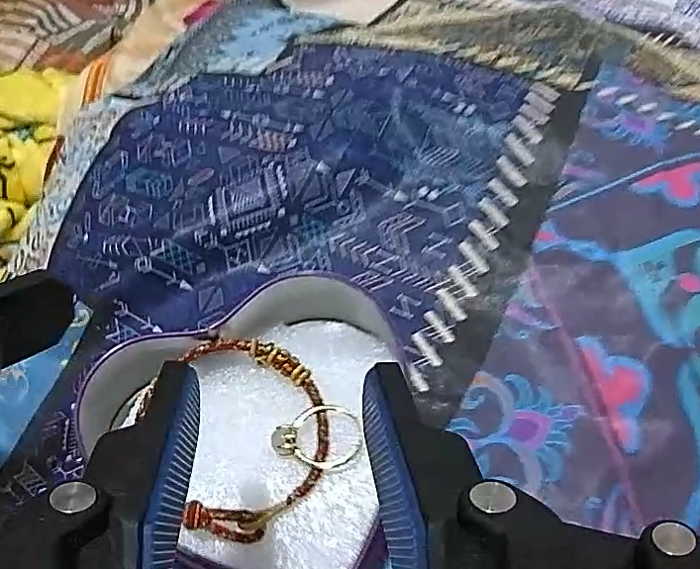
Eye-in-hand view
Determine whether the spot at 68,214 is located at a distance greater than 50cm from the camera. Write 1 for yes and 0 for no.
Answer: 0
